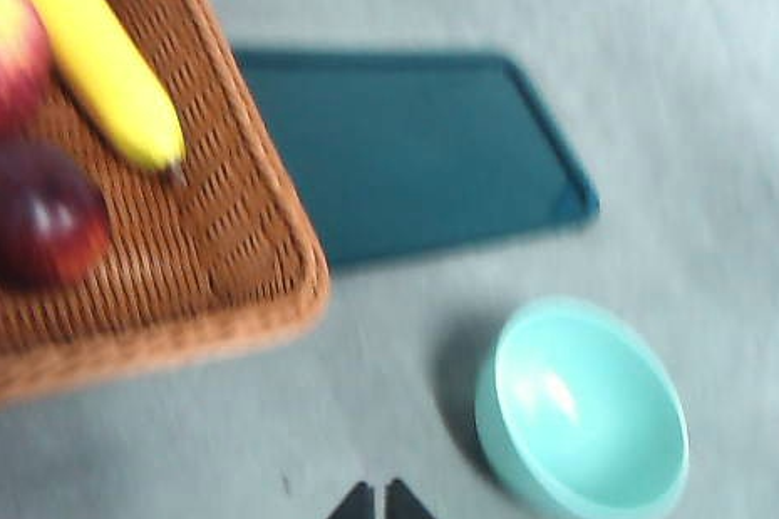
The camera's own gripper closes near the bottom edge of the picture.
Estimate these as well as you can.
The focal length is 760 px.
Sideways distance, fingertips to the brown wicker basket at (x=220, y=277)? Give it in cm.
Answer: Left by 8.1 centimeters
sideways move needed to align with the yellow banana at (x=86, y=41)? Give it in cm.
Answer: Left by 14.1 centimeters
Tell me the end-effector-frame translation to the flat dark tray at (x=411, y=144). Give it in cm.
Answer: Right by 1.9 centimeters, up by 0.4 centimeters, forward by 40.8 centimeters
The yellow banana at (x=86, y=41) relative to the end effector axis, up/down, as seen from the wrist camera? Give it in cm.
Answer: Up by 6.9 centimeters
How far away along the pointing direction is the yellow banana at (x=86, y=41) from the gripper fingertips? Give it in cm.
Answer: ~28.2 centimeters
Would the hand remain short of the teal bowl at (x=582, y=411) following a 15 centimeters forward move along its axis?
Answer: Yes
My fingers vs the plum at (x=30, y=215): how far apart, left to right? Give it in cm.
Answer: Left by 13.6 centimeters
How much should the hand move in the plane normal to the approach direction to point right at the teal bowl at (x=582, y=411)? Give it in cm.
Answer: Right by 12.2 centimeters, down by 14.3 centimeters
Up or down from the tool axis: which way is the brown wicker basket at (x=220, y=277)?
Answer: Down
